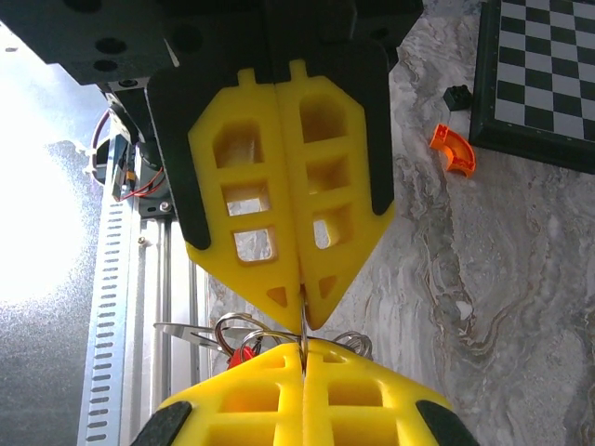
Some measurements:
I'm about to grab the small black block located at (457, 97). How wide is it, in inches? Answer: roughly 1.6 inches
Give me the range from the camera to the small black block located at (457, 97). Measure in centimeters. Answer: Around 54.9 centimeters.
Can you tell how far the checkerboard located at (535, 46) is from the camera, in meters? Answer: Maybe 0.571 meters.
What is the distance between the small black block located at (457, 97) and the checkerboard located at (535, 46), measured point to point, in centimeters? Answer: That's roughly 16.2 centimeters.
